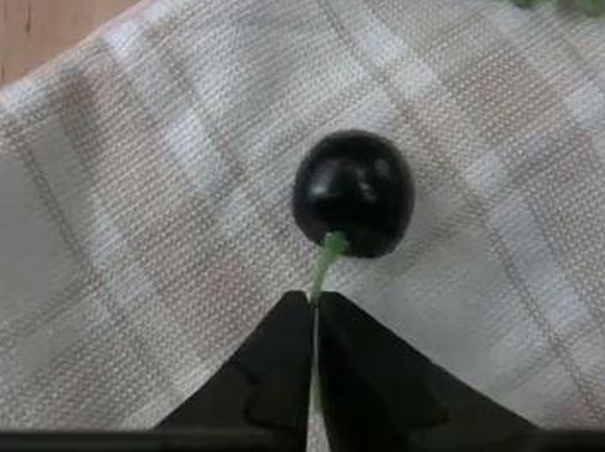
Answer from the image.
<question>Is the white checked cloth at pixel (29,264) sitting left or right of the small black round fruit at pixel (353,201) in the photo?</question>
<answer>left</answer>
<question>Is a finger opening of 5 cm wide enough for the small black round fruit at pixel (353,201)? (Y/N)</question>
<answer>Y</answer>
